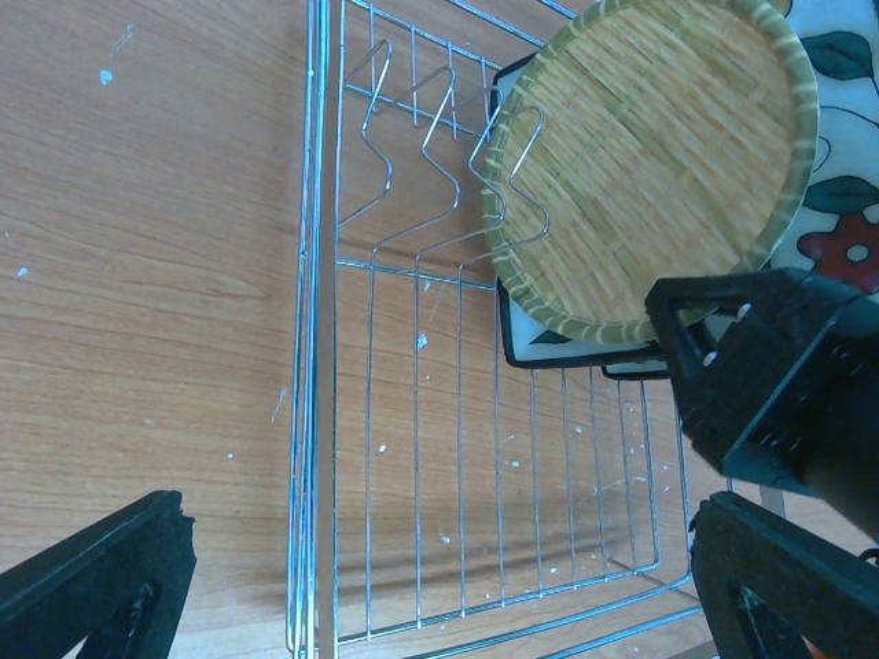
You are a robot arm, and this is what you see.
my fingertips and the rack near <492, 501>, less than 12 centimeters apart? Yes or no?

no

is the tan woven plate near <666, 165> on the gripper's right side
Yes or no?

yes

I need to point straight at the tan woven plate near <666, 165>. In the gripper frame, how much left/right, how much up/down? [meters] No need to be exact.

0.12 right, then 0.03 up

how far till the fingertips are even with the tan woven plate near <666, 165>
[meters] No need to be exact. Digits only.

0.22

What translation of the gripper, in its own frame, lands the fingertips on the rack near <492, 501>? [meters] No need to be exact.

0.03 right, then 0.18 down, then 0.20 forward

